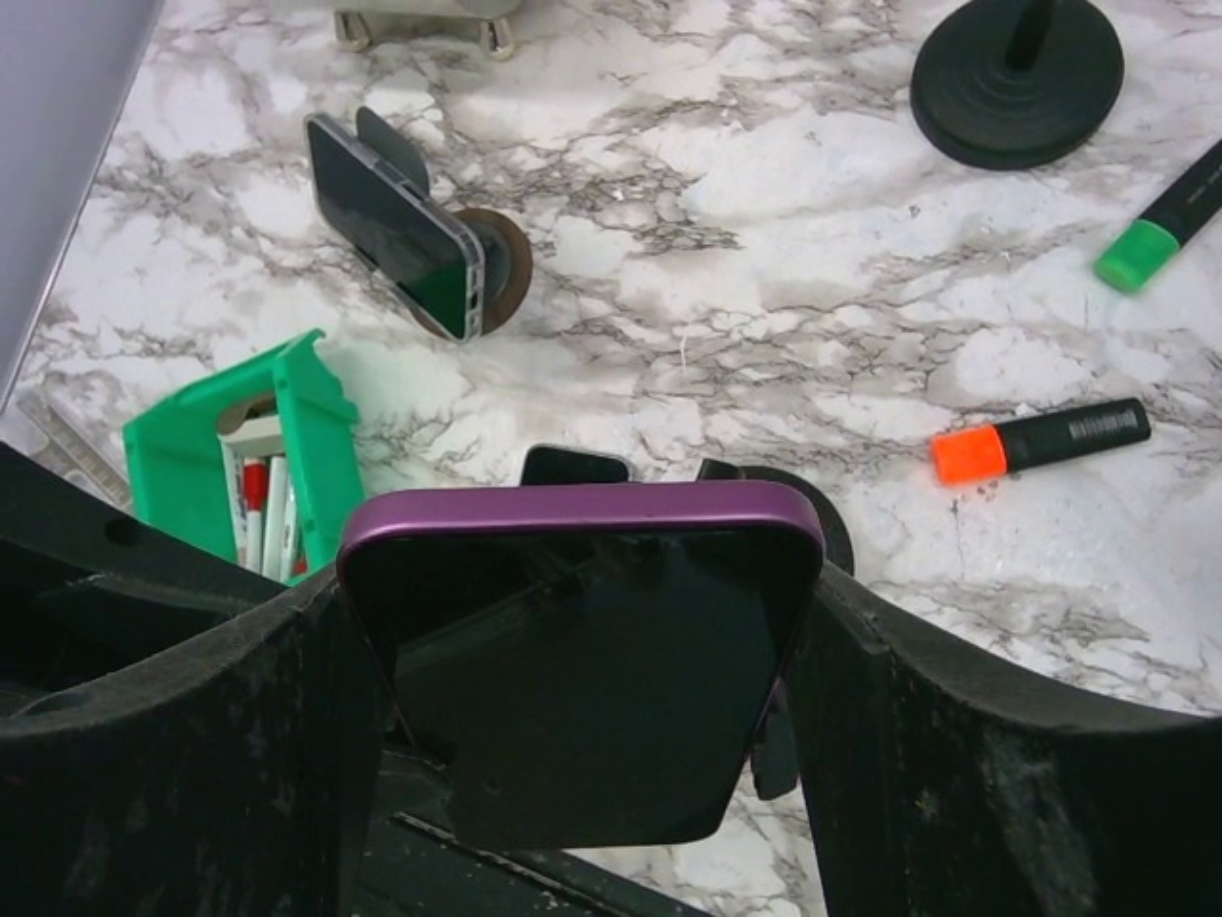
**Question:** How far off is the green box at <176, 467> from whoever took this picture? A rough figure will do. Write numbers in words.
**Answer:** forty-nine centimetres

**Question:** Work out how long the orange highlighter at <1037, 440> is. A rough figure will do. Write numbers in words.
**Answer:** eleven centimetres

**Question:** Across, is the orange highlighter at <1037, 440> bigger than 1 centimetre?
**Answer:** yes

